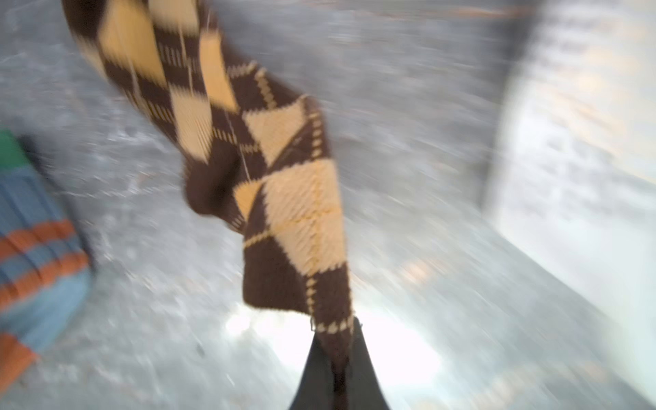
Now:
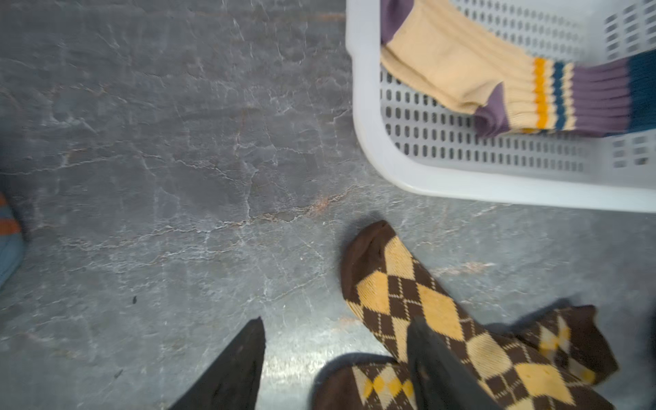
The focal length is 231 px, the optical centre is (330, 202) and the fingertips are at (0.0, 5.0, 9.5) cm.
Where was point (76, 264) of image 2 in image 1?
[142, 302]
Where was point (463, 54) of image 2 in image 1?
out of view
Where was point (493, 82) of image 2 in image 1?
out of view
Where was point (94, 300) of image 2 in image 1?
[160, 344]
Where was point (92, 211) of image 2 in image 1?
[161, 248]
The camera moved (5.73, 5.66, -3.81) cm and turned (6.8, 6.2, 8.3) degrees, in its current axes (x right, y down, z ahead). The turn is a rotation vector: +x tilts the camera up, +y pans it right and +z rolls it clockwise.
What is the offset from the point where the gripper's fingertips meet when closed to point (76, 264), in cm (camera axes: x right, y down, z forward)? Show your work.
In image 1: (142, 302)
Lens distortion: small
Corrected for the turn = (142, 302) rotated by (-6.8, -6.2, -8.3) degrees = (102, 383)
Parallax in y = 383 − 264 = 119 px
Pixels from centre = 383 − 202 = 181 px
Depth = (focal length × move down − pixels from centre × move ahead) / parallax = (231 × 5.66 − 181 × (-3.81)) / 119 = (1307.46 − (-689.61)) / 119 = 1997.07 / 119 = 16.8 cm
Right of the camera ≈ -18.6 cm
Down from the camera ≈ 4.3 cm
Offset = (right, down, depth) − fingertips = (-18.6, 4.3, 16.8) − (0.0, 5.0, 9.5) = (-18.6, -0.7, 7.3) cm
Would the fingertips close on that exact spot? no
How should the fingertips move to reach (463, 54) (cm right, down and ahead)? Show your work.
In image 1: out of view, so can't triangulate
Depth ≈ 21.9 cm
Right of the camera ≈ 12.6 cm
Down from the camera ≈ -13.1 cm
Offset = (right, down, depth) − fingertips = (12.6, -13.1, 21.9) − (0.0, 5.0, 9.5) = (12.6, -18.1, 12.4) cm
Would the fingertips close on that exact spot? no
